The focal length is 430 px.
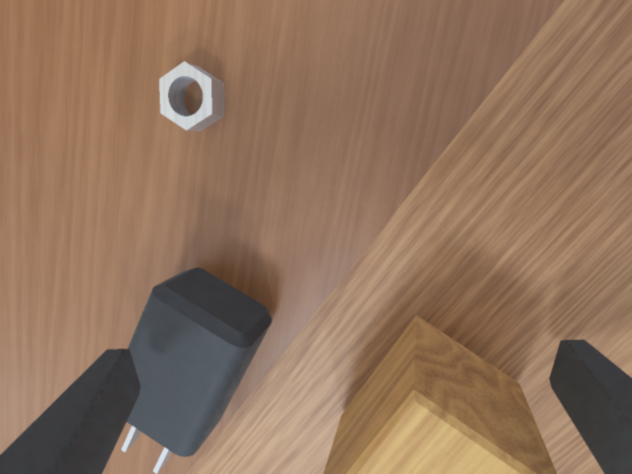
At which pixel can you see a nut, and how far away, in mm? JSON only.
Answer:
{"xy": [177, 91], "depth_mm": 126}

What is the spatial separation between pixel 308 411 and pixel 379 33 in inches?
4.54

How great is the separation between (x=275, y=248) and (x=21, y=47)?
0.106m

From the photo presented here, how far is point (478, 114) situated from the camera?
0.368 feet

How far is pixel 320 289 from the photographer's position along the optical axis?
13.2cm

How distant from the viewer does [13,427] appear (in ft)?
0.573

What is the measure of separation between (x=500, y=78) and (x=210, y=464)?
15.4 cm

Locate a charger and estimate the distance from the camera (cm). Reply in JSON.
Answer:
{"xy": [191, 358], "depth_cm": 11.7}

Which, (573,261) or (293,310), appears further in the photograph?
(293,310)

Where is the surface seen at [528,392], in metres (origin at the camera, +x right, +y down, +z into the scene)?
(0.060, 0.044, 0.123)

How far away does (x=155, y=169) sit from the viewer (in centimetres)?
13.7

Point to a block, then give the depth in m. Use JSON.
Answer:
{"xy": [437, 415], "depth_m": 0.085}

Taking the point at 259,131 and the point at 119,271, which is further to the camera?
the point at 119,271

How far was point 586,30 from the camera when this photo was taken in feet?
0.338

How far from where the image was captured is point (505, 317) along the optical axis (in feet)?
0.395

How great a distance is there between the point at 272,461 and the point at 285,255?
0.240 feet

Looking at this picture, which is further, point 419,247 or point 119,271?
point 119,271

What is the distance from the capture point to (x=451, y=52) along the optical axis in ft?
0.364

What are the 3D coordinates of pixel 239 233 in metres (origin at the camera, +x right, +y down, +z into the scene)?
(-0.024, -0.001, 0.135)

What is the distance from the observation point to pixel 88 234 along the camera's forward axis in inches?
5.83
